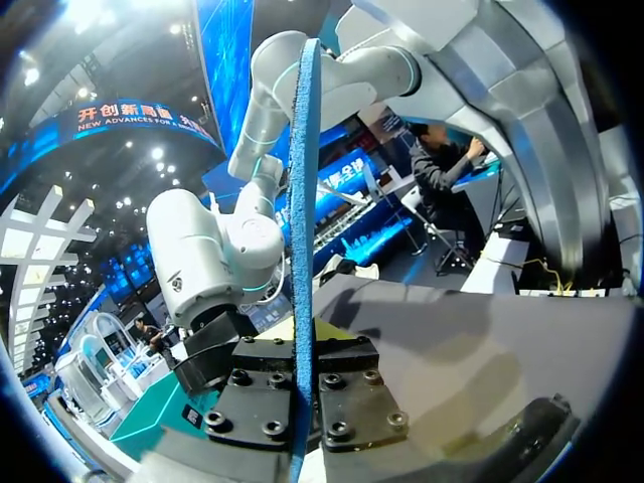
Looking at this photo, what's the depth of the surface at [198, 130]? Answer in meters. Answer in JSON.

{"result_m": 3.859}

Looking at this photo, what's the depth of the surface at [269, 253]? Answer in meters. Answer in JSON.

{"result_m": 0.305}

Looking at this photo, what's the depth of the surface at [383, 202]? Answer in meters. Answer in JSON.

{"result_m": 2.526}

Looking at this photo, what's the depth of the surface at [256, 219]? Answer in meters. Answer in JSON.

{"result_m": 0.320}

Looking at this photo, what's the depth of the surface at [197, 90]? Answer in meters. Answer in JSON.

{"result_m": 3.249}

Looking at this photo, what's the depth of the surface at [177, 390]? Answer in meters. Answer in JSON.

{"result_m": 0.329}

